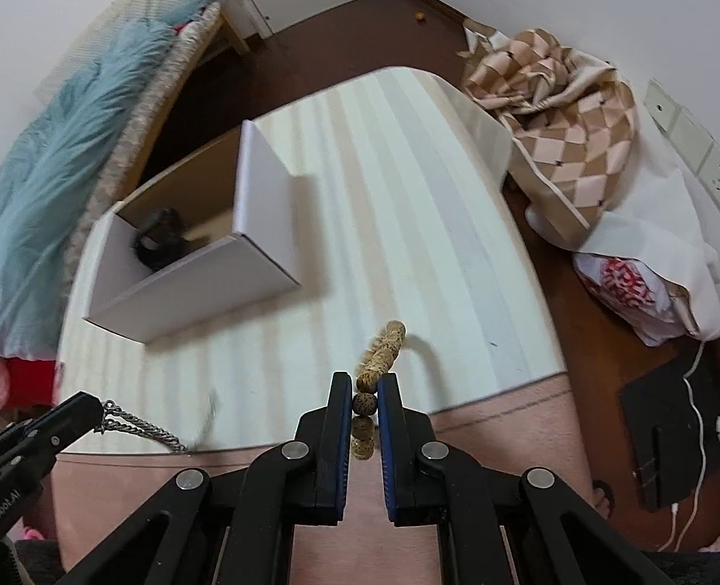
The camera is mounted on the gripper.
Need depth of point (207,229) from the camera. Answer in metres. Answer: ~0.306 metres.
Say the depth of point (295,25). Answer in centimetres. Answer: ~173.8 centimetres.
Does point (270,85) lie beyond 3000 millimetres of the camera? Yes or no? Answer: No.
